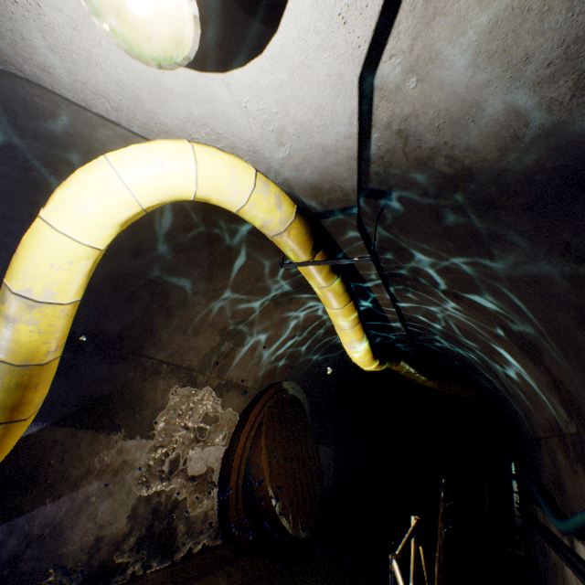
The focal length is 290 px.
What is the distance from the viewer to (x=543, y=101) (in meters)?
1.40

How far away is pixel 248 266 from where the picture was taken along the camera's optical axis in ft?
12.8

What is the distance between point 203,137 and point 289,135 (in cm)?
70

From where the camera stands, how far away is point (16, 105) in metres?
2.36

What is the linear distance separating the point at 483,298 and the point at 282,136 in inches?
96.3

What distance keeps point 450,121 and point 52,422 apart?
442 centimetres

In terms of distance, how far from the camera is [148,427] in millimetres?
3801

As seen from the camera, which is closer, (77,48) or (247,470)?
(77,48)

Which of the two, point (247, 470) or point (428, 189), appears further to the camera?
point (247, 470)

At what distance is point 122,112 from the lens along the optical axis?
2219 millimetres

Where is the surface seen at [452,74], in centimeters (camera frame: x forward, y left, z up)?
(156, -86, 116)

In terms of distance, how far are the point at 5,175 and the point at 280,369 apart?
4953mm

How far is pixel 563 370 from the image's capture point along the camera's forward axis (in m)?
2.38

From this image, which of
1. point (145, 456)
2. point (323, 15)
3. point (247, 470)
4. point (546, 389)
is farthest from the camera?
point (247, 470)

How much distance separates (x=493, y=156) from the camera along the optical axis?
69.1 inches

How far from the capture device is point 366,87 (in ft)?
6.00

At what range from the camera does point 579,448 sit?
8.57 ft

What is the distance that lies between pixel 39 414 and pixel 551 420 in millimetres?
5381

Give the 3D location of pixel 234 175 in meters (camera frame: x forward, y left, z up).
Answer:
(2.21, 0.44, 0.88)

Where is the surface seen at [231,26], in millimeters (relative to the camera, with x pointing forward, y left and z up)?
(1575, 327, 1435)

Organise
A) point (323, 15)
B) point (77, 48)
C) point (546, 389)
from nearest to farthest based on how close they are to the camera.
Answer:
point (323, 15) → point (77, 48) → point (546, 389)

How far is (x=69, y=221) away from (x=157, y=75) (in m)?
1.10

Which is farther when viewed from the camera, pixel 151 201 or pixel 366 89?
pixel 151 201
